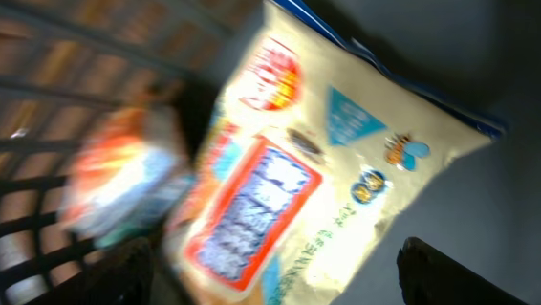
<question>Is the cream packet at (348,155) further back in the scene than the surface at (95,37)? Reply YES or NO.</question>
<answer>YES.</answer>
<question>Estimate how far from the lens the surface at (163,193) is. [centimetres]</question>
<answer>Along the camera's viewing axis, the surface at (163,193) is 18.0 cm out.</answer>
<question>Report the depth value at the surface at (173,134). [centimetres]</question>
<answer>The depth of the surface at (173,134) is 17.1 cm.</answer>
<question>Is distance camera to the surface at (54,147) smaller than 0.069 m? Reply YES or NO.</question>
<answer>NO.</answer>
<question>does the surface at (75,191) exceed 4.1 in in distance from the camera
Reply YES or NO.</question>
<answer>YES.</answer>
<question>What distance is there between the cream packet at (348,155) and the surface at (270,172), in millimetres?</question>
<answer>Taking depth into account, the cream packet at (348,155) and the surface at (270,172) are 42 mm apart.</answer>
